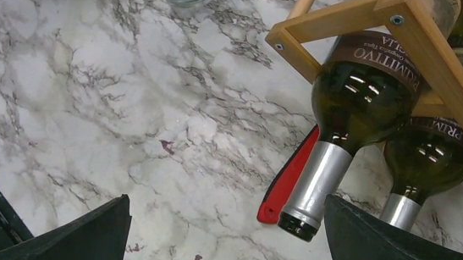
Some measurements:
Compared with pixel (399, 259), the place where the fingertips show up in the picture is higher.
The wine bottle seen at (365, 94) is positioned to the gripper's right.
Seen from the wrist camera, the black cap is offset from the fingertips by 1.9 inches right.
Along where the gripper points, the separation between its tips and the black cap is 1.1 inches.
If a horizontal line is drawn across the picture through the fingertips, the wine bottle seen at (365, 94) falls above it.
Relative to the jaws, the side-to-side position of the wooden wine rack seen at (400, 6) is 3.5 inches right.
